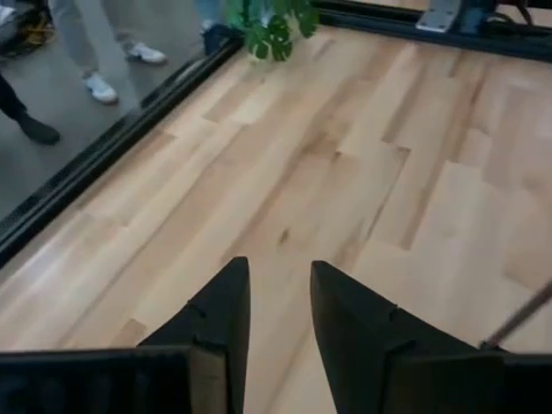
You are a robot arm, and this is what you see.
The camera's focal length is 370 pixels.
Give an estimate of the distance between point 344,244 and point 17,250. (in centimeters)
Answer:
About 39.1 cm.
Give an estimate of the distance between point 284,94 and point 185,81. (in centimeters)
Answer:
About 17.2 cm.
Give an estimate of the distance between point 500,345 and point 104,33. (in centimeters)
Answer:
About 257.2 cm.
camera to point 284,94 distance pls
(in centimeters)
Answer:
About 60.0 cm.
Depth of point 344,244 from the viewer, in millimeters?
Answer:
About 418 mm.
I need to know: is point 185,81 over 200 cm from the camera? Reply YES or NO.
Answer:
NO.
